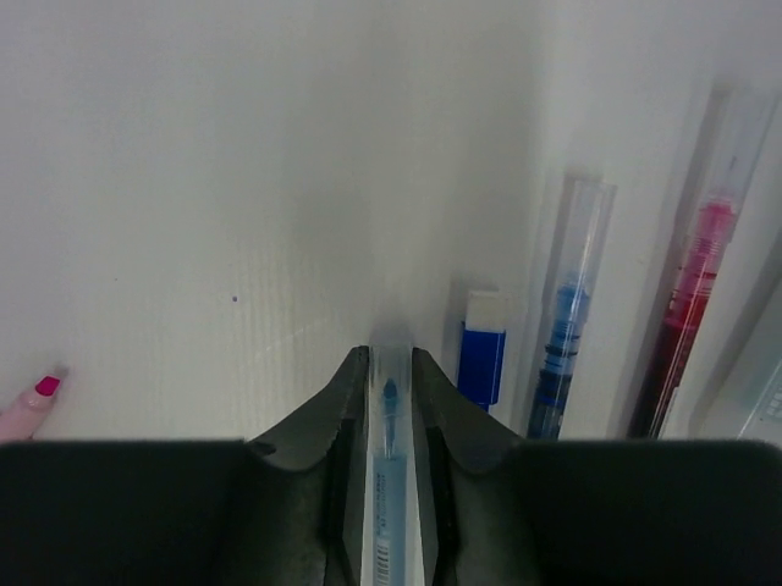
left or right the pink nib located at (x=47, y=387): left
